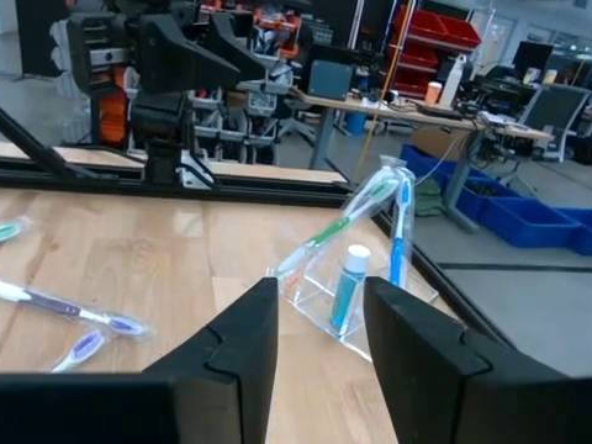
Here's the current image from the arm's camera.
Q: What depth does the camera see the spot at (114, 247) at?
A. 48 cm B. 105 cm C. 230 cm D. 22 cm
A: A.
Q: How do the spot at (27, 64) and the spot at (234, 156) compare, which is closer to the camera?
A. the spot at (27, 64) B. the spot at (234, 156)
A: B.
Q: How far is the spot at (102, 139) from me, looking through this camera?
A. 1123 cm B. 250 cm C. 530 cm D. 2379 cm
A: B.
